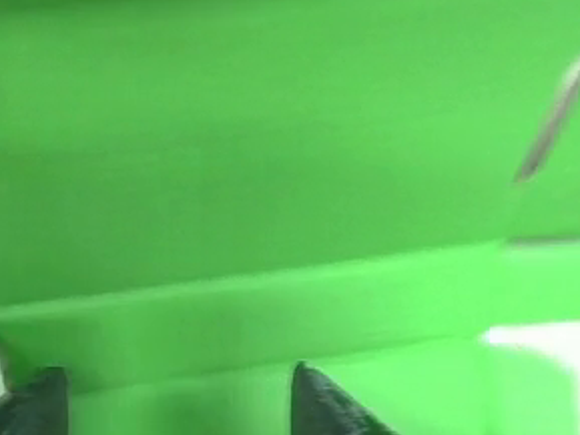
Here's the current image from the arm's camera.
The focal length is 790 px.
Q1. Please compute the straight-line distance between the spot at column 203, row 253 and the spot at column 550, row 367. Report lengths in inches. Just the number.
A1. 3.8

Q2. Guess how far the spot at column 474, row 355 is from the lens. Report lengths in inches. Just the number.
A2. 8.0

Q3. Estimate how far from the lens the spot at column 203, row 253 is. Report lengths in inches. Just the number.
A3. 6.6

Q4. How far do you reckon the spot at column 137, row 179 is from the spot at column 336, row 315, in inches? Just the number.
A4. 2.7

